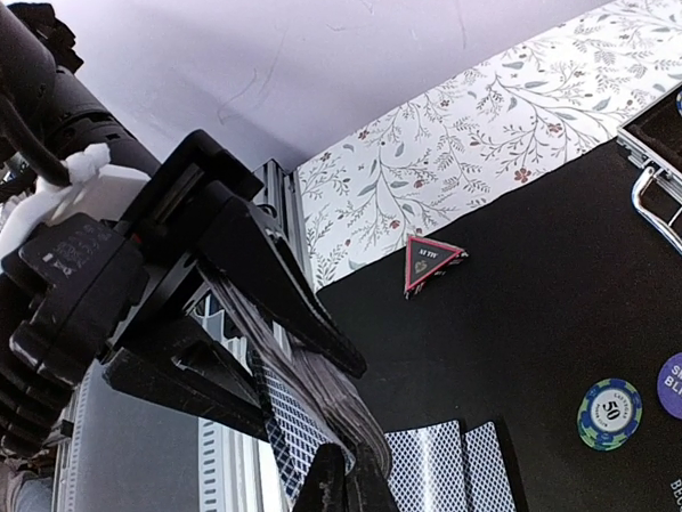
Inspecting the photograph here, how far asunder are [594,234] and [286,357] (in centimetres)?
27.9

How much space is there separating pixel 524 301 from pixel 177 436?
0.400m

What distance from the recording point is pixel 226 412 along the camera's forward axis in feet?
0.429

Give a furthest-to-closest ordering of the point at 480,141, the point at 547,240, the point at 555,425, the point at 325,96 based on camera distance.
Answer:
the point at 325,96
the point at 480,141
the point at 547,240
the point at 555,425

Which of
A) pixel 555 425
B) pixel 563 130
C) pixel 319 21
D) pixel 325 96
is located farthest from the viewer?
pixel 325 96

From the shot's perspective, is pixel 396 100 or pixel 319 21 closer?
pixel 319 21

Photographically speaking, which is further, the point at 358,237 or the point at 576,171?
the point at 358,237

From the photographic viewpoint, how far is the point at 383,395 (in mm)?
304

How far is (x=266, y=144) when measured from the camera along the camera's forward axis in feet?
2.018

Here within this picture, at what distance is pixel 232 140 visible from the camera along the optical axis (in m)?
0.602

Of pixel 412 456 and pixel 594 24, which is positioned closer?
pixel 412 456

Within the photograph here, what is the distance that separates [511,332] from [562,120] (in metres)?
0.245

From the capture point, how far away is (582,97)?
0.356 metres

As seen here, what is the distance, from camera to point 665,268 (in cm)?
22.5

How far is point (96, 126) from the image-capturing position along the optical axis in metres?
0.133

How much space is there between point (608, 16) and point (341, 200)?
0.489 metres

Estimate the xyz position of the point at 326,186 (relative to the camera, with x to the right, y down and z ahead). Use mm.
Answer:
(-19, -92, 508)

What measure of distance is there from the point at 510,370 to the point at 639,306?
11.1 centimetres

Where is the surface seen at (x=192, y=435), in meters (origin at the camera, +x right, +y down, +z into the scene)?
(-0.169, 0.204, 0.389)

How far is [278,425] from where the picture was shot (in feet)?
0.393

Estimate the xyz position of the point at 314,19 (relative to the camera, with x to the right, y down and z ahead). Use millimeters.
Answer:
(-38, -334, 481)

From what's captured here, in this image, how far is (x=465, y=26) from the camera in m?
0.506
